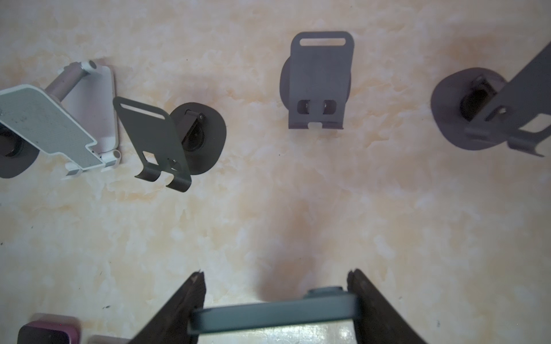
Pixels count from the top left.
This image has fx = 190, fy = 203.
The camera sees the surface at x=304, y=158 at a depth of 22.0 cm.
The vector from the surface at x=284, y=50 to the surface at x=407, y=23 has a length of 14.5 cm.
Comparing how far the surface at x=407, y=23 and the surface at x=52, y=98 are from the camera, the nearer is the surface at x=52, y=98.
